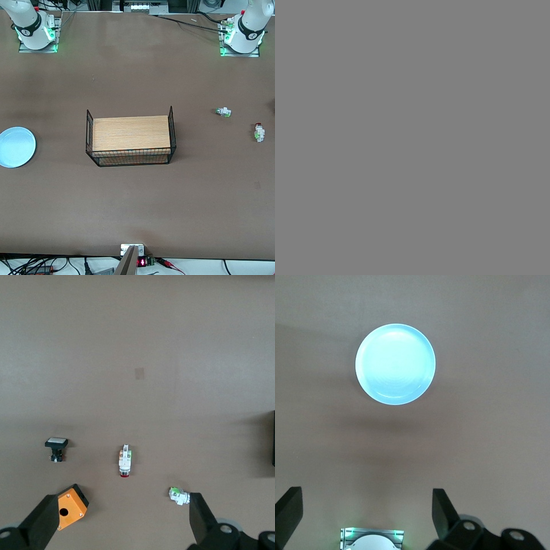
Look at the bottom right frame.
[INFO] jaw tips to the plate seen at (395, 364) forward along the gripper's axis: 38.0 cm
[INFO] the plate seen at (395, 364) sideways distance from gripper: 4.0 cm right
